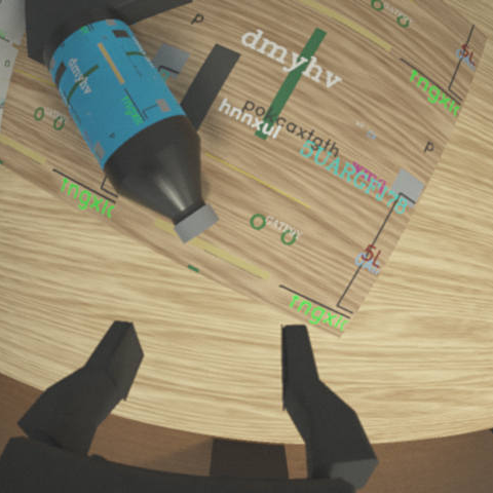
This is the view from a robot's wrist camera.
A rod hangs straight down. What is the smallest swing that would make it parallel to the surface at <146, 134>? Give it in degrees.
about 71°

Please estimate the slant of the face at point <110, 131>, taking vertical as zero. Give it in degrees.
about 79°

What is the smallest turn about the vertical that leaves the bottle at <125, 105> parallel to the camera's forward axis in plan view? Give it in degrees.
about 36°

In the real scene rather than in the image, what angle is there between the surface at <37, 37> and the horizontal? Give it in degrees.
about 0°

